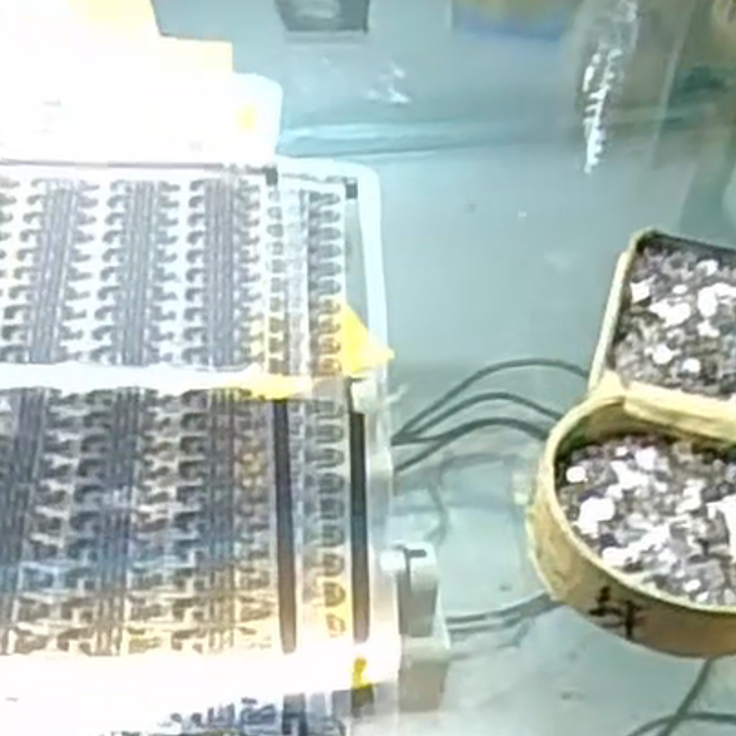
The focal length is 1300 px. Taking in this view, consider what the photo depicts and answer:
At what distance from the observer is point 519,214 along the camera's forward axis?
0.812 meters

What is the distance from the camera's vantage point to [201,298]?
0.430 meters

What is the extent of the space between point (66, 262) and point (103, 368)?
5.7cm

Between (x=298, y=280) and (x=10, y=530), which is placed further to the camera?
(x=298, y=280)

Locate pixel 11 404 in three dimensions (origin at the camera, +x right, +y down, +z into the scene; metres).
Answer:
(-0.108, 0.011, 0.387)

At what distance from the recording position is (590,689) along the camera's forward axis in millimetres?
552

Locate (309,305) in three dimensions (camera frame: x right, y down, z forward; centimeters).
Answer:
(-2.0, -2.0, 43.2)

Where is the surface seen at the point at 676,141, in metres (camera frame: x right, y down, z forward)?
(0.215, -0.158, 0.933)

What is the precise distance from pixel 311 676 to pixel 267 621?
0.019 metres

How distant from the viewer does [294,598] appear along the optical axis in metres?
0.340

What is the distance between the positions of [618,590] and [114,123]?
272 millimetres

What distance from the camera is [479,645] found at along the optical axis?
561mm

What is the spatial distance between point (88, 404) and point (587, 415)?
152 mm

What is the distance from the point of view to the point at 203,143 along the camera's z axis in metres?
0.497

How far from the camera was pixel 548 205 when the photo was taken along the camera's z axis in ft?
2.699

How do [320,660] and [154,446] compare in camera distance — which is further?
[154,446]

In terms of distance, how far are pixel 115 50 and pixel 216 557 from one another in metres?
0.276

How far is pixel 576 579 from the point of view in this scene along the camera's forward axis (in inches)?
14.10

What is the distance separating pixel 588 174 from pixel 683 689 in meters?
0.387

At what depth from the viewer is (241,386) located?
0.399m

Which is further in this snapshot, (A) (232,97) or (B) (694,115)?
(B) (694,115)

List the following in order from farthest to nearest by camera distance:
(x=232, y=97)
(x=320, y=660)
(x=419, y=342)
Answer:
1. (x=419, y=342)
2. (x=232, y=97)
3. (x=320, y=660)

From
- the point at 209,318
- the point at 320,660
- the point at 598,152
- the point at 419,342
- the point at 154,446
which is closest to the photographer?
the point at 320,660
